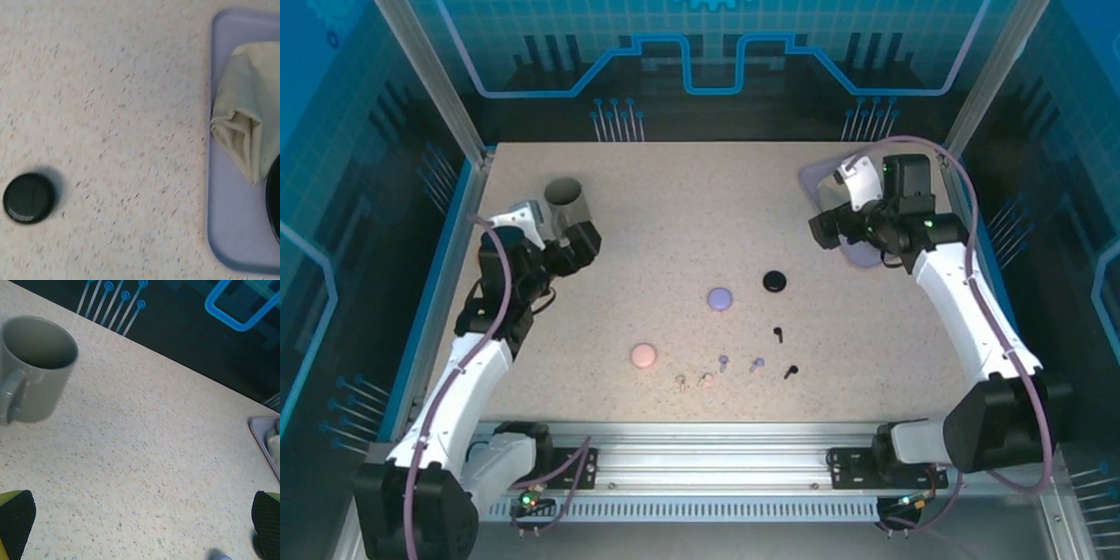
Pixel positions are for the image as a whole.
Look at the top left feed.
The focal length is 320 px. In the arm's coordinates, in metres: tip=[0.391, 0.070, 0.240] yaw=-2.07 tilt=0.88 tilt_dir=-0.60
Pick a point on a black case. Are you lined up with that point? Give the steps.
Black case: at (30, 198)
Spot straight below the gripper: (119, 235)
Error right in the image ≈ -0.085 m
Error up in the image ≈ 0.032 m
Image right, in the arm's axes = (cos(yaw), sin(yaw)) = (cos(-2.07), sin(-2.07)) = (-0.479, -0.878)
Image up, in the arm's axes = (-sin(yaw), cos(yaw)) = (0.878, -0.479)
Move = error right × image right + error up × image up = -0.085 × (-0.479, -0.878) + 0.032 × (0.878, -0.479) = (0.069, 0.059) m
Target = tip + move = (0.391, 0.070) + (0.069, 0.059) = (0.460, 0.129) m
Distance to move = √(0.069² + 0.059²) = 0.091 m
Lined up (within 0.02 m)? 0.091 ≥ 0.02, so no
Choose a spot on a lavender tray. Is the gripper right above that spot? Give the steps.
Lavender tray: at (245, 189)
Spot straight below the gripper: (119, 235)
Error right in the image ≈ 0.130 m
Error up in the image ≈ 0.044 m
Image right, in the arm's axes = (cos(yaw), sin(yaw)) = (cos(-2.07), sin(-2.07)) = (-0.479, -0.878)
Image up, in the arm's axes = (-sin(yaw), cos(yaw)) = (0.878, -0.479)
Move = error right × image right + error up × image up = 0.130 × (-0.479, -0.878) + 0.044 × (0.878, -0.479) = (-0.024, -0.135) m
Target = tip + move = (0.391, 0.070) + (-0.024, -0.135) = (0.367, -0.065) m
Distance to move = √((-0.024)² + (-0.135)²) = 0.137 m
Lined up (within 0.02 m)? 0.137 ≥ 0.02, so no
